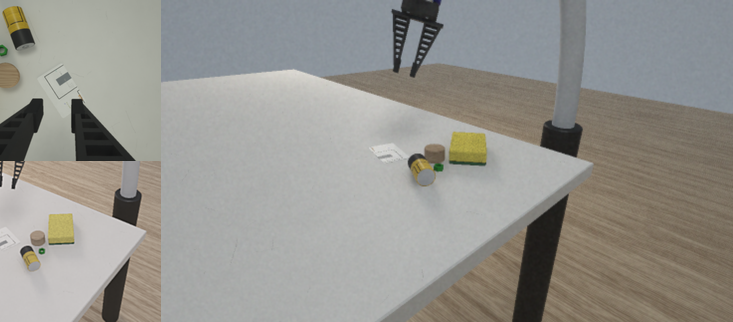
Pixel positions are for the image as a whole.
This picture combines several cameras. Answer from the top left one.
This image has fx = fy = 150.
The distance of the nut at (0, 47) from the card at (60, 89) is about 124 mm.
The camera is separated from the cylinder at (5, 75) by 226 mm.
From the viewpoint of this photo, the nut at (0, 47) is 242 mm away.
Comparing pixel (24, 19) with pixel (89, 25), the nearer to the camera is pixel (24, 19).
